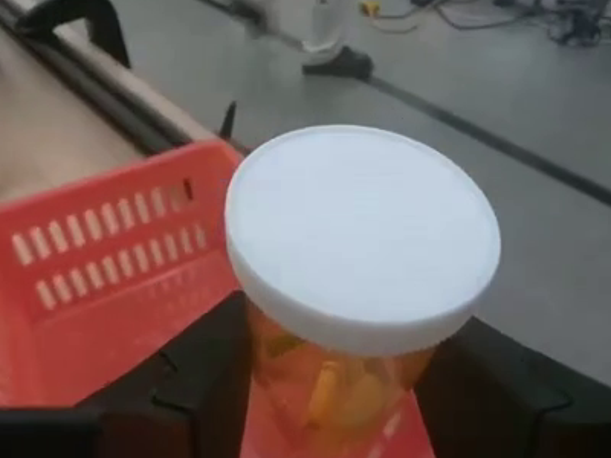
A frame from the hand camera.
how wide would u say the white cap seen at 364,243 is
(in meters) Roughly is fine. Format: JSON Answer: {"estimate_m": 0.04}
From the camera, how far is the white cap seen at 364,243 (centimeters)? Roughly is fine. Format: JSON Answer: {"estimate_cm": 8}
